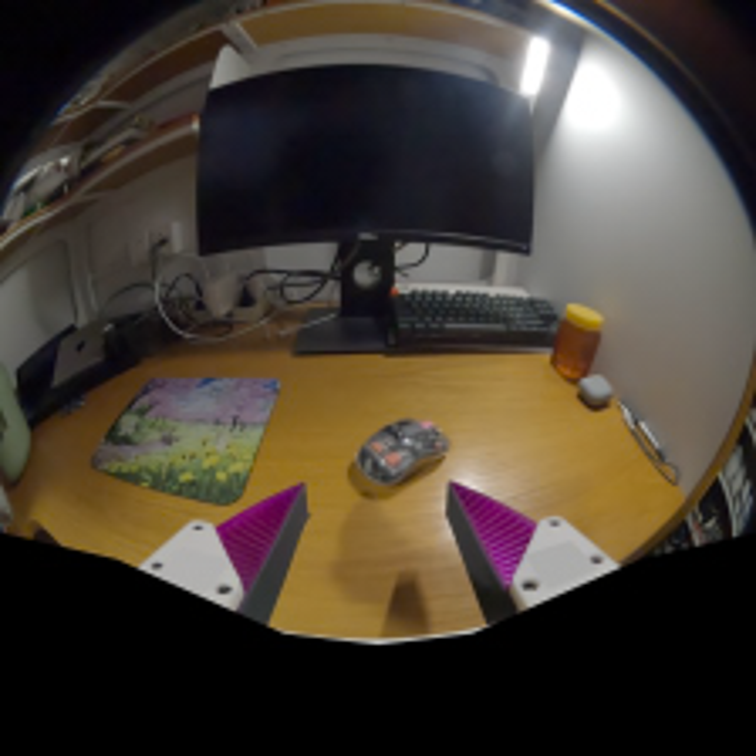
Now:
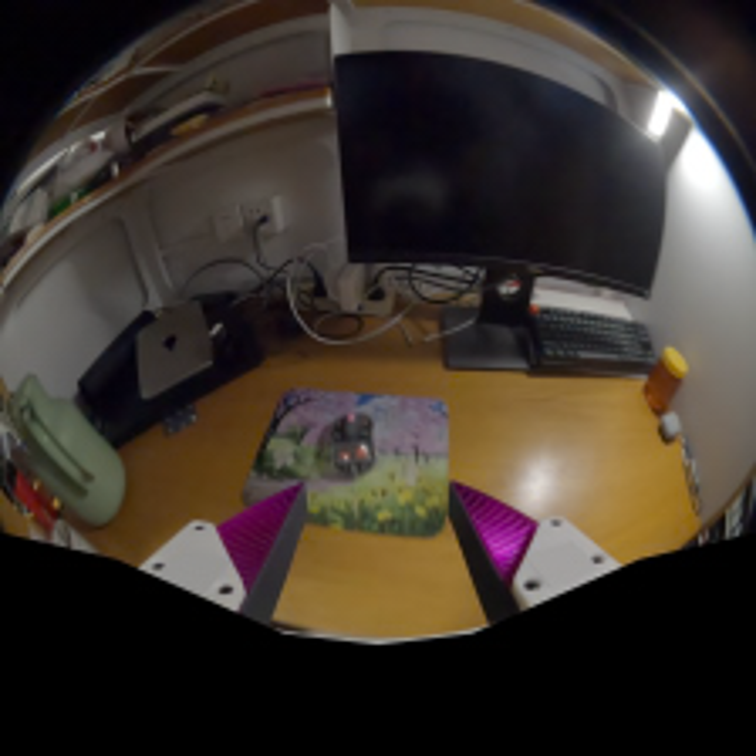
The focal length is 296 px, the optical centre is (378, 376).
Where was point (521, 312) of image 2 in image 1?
[383, 299]
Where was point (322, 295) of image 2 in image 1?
[202, 308]
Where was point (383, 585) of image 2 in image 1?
hidden
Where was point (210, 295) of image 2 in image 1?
[124, 315]
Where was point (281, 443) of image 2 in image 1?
[130, 418]
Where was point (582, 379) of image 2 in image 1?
[458, 356]
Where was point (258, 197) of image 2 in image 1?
[162, 222]
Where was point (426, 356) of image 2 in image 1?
[279, 347]
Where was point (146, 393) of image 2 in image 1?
[56, 382]
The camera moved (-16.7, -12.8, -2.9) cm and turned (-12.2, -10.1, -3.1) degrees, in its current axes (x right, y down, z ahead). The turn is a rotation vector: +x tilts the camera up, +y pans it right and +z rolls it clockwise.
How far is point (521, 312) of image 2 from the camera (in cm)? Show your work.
In image 1: (383, 299)
Lens distortion: too large to triangulate
Depth by eye: about 53.1 cm
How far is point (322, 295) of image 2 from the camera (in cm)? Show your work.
In image 1: (202, 308)
Lens distortion: too large to triangulate
Depth by eye: about 61.9 cm
